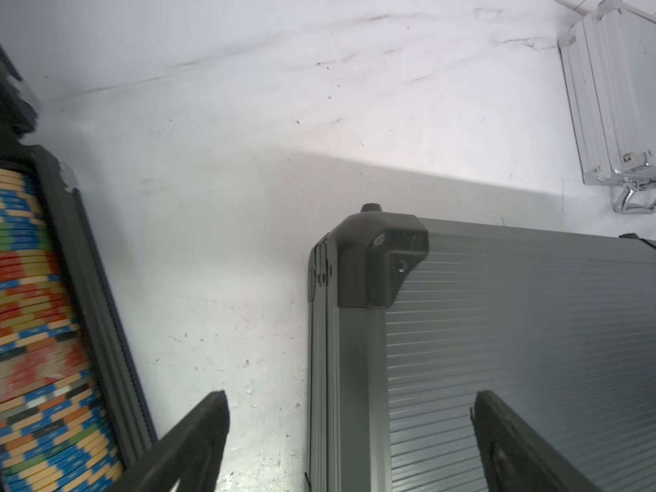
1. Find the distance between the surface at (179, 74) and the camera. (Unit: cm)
21.6 cm
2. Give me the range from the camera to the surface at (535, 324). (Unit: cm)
18.2 cm
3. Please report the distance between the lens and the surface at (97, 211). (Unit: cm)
18.9 cm
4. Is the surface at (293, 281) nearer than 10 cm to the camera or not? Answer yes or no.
No
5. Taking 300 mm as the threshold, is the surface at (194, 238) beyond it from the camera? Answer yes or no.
No
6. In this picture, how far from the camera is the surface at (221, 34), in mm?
230 mm
